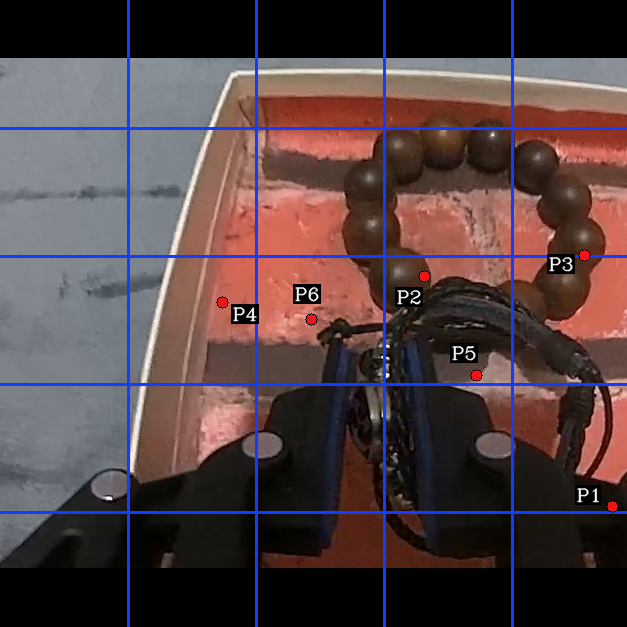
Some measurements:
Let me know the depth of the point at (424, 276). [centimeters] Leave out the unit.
15.1

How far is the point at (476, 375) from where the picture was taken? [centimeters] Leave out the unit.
14.9

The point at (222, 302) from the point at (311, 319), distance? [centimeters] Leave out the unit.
3.1

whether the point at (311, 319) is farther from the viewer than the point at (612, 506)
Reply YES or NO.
YES

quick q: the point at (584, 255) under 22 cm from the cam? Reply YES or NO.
YES

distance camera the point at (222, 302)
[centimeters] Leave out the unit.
16.7

